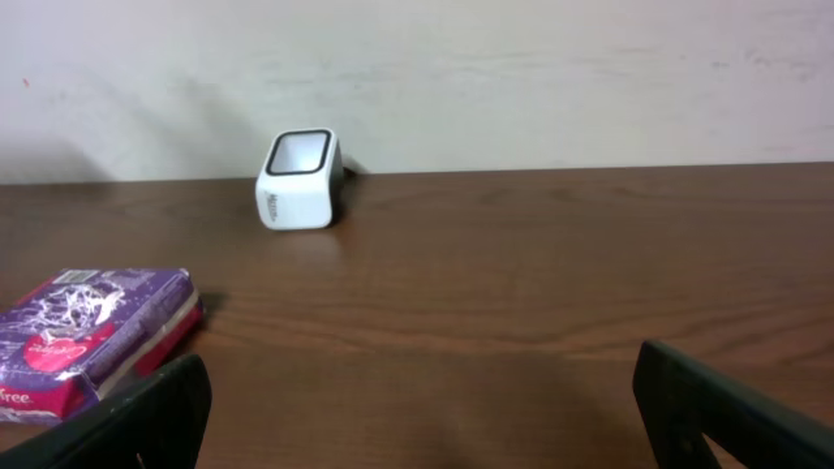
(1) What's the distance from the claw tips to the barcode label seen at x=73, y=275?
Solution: About 383 mm
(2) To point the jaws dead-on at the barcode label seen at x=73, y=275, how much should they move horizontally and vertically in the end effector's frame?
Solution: 286 mm left / 107 mm down
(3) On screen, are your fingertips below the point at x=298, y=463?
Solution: No
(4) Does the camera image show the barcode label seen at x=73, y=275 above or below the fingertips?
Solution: Above
